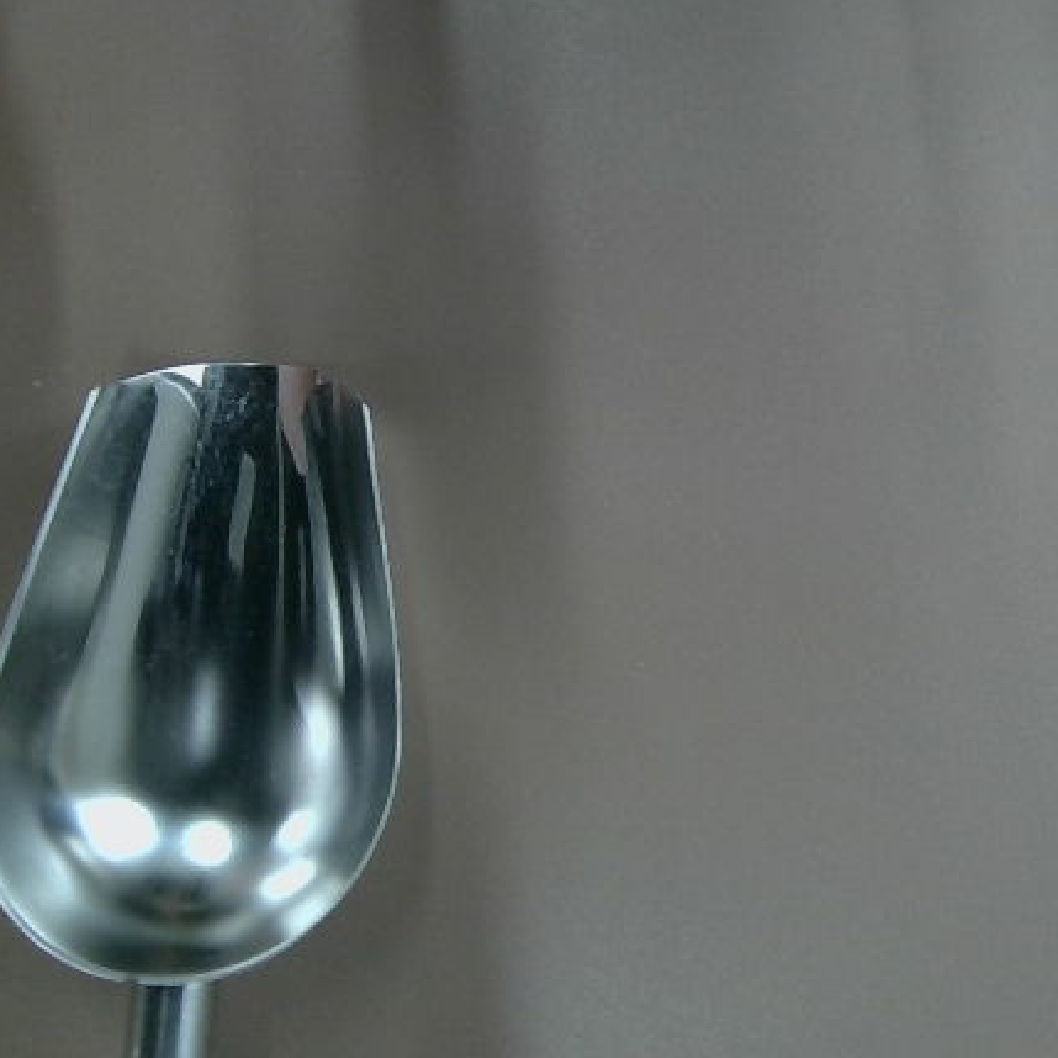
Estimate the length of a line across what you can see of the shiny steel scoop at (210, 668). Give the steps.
Actual size ~ 14.7 cm
Edges: (119, 981), (299, 370)
Size in the image = sqrt((299 - 119)**2 + (981 - 370)**2) = 637 px
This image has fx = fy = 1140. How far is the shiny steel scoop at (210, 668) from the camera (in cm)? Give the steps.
Depth = focal length * actual size / size in the image = 1140 * 14.7 / 637 = 26.3 cm
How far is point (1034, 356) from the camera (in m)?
0.307
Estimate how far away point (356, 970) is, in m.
0.294
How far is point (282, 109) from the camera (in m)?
0.307
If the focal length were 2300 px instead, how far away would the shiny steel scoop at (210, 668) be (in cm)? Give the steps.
Depth = focal length * actual size / size in the image = 2300 * 14.7 / 637 = 53.1 cm
